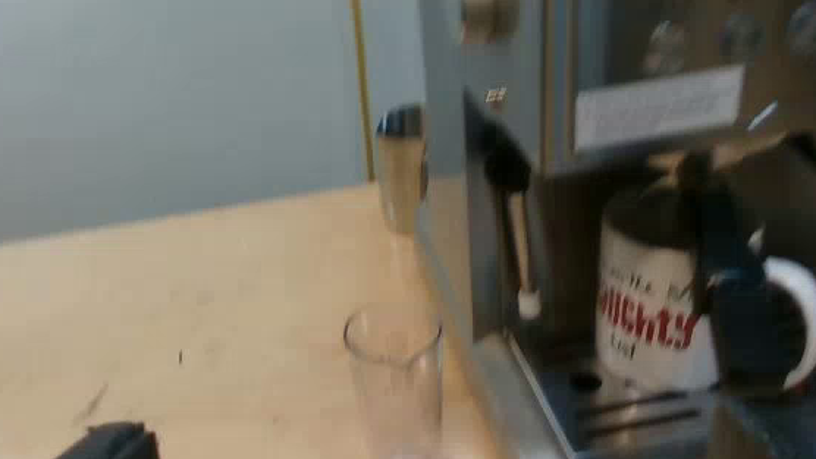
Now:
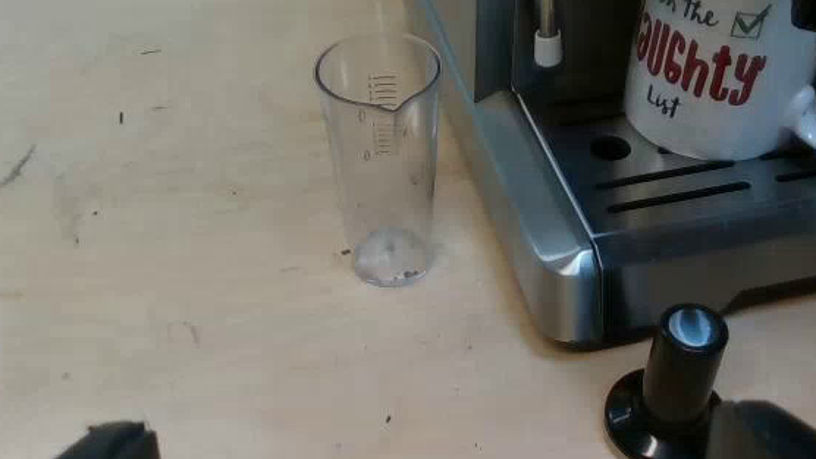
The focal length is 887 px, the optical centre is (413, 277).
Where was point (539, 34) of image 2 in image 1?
[521, 291]
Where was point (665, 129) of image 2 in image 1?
[628, 367]
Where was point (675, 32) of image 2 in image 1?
[625, 297]
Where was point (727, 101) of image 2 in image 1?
[673, 347]
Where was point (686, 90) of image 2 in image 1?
[639, 338]
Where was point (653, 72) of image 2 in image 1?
[613, 324]
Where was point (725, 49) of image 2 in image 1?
[665, 310]
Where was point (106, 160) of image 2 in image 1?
[168, 394]
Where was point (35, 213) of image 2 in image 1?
hidden
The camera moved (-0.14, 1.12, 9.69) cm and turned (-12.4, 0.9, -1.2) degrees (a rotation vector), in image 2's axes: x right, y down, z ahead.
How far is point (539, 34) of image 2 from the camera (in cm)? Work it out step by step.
Same point in image 1: (521, 291)
Lens distortion: small
With the camera's turn undone = (521, 291) rotated by (12.4, -0.9, 1.2) degrees = (511, 99)
Parallax in y = 99 − 34 = 65 px
Pixels from centre = 99 − 277 = -178 px
Depth = (focal length × move down − pixels from centre × move ahead) / parallax = (887 × 1.12 − (-178) × 9.69) / 65 = (993.44 − (-1724.82)) / 65 = 2718.26 / 65 = 41.8 cm
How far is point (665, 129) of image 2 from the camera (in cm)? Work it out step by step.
Same point in image 1: (628, 367)
Lens distortion: small
With the camera's turn undone = (628, 367) rotated by (12.4, -0.9, 1.2) degrees = (614, 179)
Parallax in x = 614 − 665 = -51 px
Pixels from centre = 614 − 413 = 201 px
Depth = (focal length × move right − pixels from centre × move ahead) / parallax = (887 × (-0.14) − 201 × 9.69) / (-51) = (-124.18 − 1947.69) / (-51) = -2071.87 / (-51) = 40.6 cm
